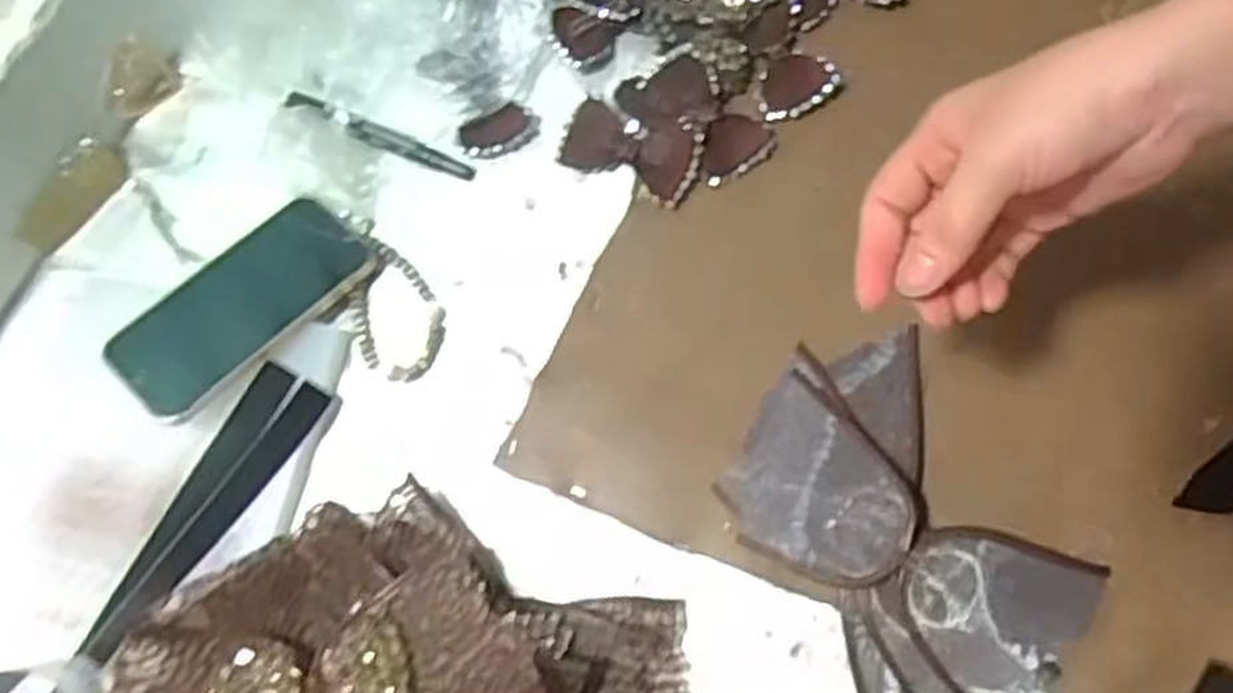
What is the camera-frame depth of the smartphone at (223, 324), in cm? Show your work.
Edges: (129, 391), (350, 226)
True span across the line of sight ≈ 16.9 cm
Span in the image = √((350 − 129)² + (391 − 226)²) = 276 px
Focal length ≈ 1010 px
Depth = focal length × true span ÷ span in the image = 1010 × 16.9 ÷ 276 = 61.8 cm
